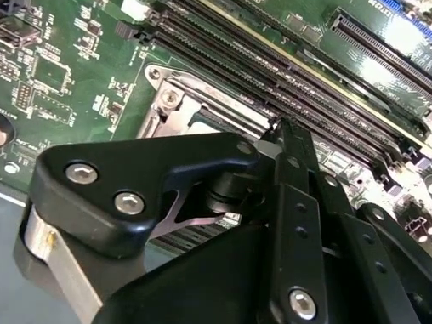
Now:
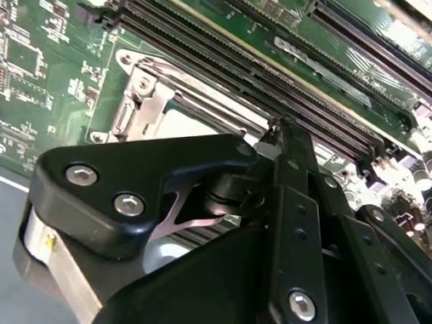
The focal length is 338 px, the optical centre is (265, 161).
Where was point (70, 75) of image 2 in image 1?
[96, 91]
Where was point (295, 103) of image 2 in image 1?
[316, 112]
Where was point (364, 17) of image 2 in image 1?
[380, 33]
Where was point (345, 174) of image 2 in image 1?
[361, 182]
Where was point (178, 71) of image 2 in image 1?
[204, 84]
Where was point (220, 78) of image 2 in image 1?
[246, 90]
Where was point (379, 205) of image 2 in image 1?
[392, 212]
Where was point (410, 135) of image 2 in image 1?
[426, 138]
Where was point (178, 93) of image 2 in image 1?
[204, 106]
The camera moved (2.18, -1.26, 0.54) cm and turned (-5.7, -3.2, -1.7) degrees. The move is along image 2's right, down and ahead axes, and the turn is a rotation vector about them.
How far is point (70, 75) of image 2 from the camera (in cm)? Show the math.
Same point in image 1: (96, 91)
Lens distortion: small
Corrected for the turn = (96, 91) rotated by (5.7, 3.2, 1.7) degrees = (118, 53)
Shift in x = 118 - 70 = 48 px
Pixels from centre = 118 - 265 = -147 px
Depth = (focal length * move right - pixels from centre * move ahead) / shift = (338 * 2.18 - (-147) * 0.54) / 48 = (736.84 - (-79.38)) / 48 = 816.22 / 48 = 17.0 cm
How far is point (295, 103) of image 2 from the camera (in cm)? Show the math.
Same point in image 1: (316, 112)
Lens distortion: small
Corrected for the turn = (316, 112) rotated by (5.7, 3.2, 1.7) degrees = (339, 78)
Shift in x = 339 - 295 = 44 px
Pixels from centre = 339 - 265 = 74 px
Depth = (focal length * move right - pixels from centre * move ahead) / shift = (338 * 2.18 - 74 * 0.54) / 44 = (736.84 - 39.96) / 44 = 696.88 / 44 = 15.8 cm
